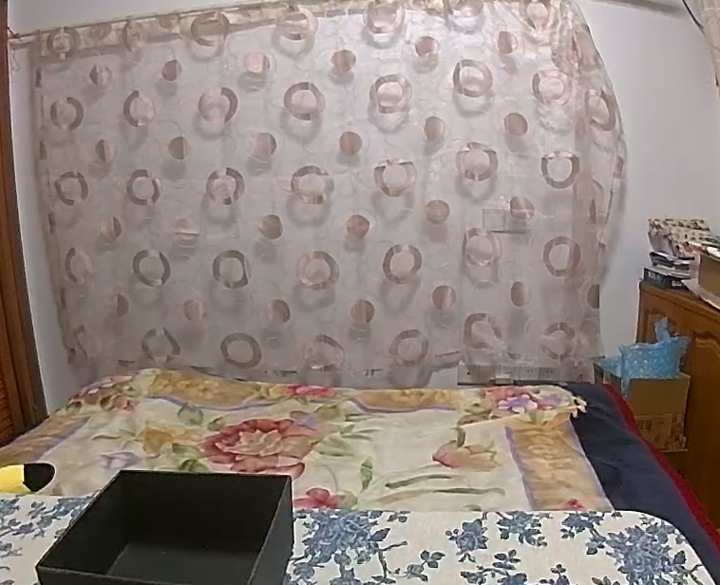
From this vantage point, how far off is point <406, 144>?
About 214.9 cm from the camera.
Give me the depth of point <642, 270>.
The camera is 220.1 cm from point <642, 270>.
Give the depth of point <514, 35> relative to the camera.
Depth: 206.2 cm.
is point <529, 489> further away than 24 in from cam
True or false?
true
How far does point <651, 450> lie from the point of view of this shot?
114.7 cm or so.
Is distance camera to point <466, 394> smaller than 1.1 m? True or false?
false
